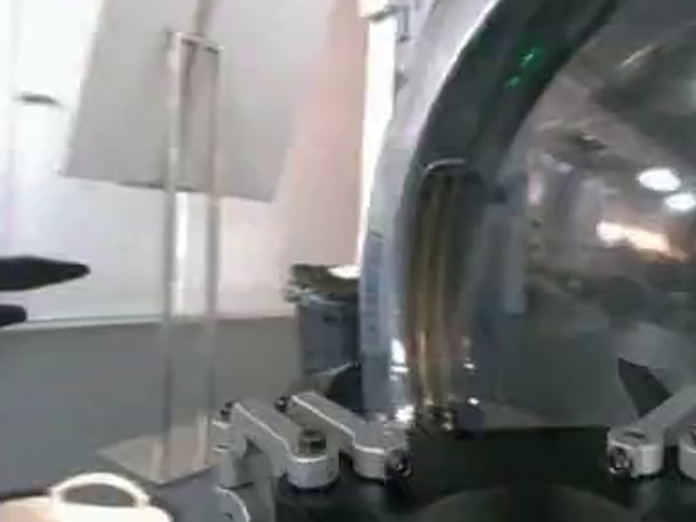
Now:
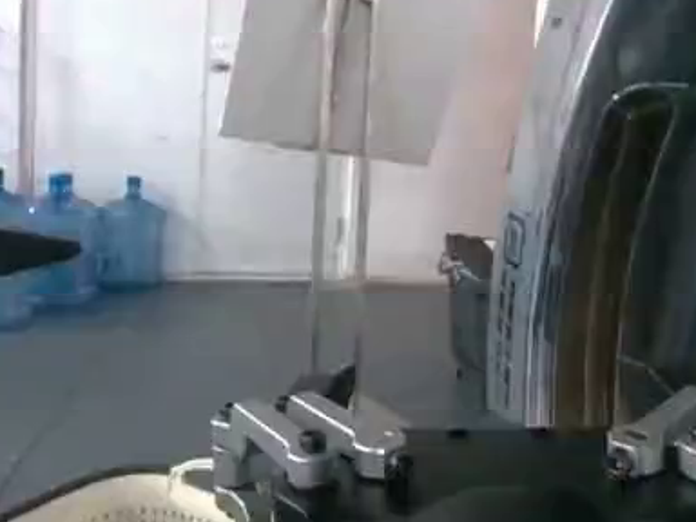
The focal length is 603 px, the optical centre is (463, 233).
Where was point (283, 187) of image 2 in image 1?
[109, 226]
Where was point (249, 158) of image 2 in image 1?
[67, 196]
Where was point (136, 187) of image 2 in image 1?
out of view
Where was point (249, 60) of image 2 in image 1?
[92, 103]
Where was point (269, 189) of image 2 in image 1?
[92, 228]
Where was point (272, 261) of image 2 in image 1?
[98, 305]
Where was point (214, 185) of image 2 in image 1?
[26, 226]
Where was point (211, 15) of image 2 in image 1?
[18, 43]
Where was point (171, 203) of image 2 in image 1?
out of view
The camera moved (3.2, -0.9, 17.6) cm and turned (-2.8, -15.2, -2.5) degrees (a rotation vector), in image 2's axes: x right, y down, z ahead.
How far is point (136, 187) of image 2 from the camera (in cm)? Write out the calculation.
Same point in image 1: out of view, so can't triangulate
Depth by eye ≈ 307.0 cm
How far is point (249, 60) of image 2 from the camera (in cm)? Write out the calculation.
Same point in image 1: (92, 103)
Lens distortion: small
Corrected for the turn = (92, 103) rotated by (2.8, 15.2, 2.5) degrees = (288, 77)
Parallax in x = 288 - 249 = 39 px
Pixels from centre = 288 - 463 = -175 px
Depth = (focal length × move right - pixels from centre × move ahead) / parallax = (603 × 3.2 - (-175) × 17.6) / 39 = (1929.6 - (-3080)) / 39 = 5009.6 / 39 = 128.5 cm
